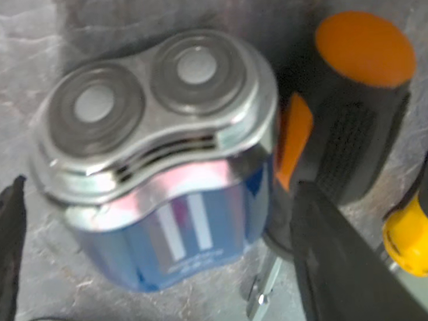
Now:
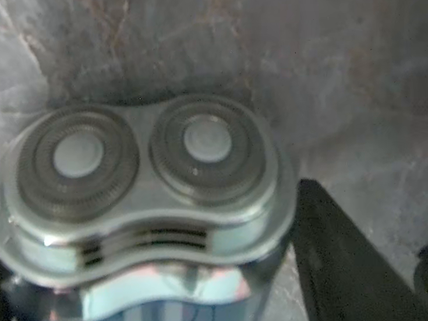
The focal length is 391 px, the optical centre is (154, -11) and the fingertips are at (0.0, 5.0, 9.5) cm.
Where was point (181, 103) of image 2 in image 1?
[173, 42]
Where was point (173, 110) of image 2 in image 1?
[165, 50]
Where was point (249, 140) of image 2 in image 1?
[230, 56]
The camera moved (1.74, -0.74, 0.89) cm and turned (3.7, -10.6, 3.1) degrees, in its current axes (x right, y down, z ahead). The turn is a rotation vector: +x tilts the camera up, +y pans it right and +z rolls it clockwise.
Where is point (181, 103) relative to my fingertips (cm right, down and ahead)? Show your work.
Match in image 1: (173, 42)
Lens distortion: small
With the camera's turn undone = (173, 42) rotated by (-3.7, 10.6, -3.1) degrees = (251, 67)
Disparity in x = 251 - 181 = 70 px
Pixels from centre = 251 - 154 = 97 px
Depth = (focal length * move right - pixels from centre * move ahead) / disparity = (391 * 1.74 - 97 * 0.89) / 70 = (680.34 - 86.33) / 70 = 594.01 / 70 = 8.5 cm
Right of the camera ~ 0.6 cm
Down from the camera ~ 2.3 cm
From the fingertips = (right, down, depth) - fingertips = (0.6, 2.3, 8.5) - (0.0, 5.0, 9.5) = (0.6, -2.7, -1.0) cm
Is that point where the fingertips would close? no
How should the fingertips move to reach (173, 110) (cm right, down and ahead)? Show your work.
Match in image 1: (165, 50)
Lens distortion: small
With the camera's turn undone = (165, 50) rotated by (-3.7, 10.6, -3.1) degrees = (243, 75)
Disparity in x = 243 - 173 = 70 px
Pixels from centre = 243 - 154 = 89 px
Depth = (focal length * move right - pixels from centre * move ahead) / disparity = (391 * 1.74 - 89 * 0.89) / 70 = (680.34 - 79.21) / 70 = 601.13 / 70 = 8.6 cm
Right of the camera ~ 0.4 cm
Down from the camera ~ 2.5 cm
From the fingertips = (right, down, depth) - fingertips = (0.4, 2.5, 8.6) - (0.0, 5.0, 9.5) = (0.4, -2.5, -0.9) cm
Is that point where the fingertips would close? no
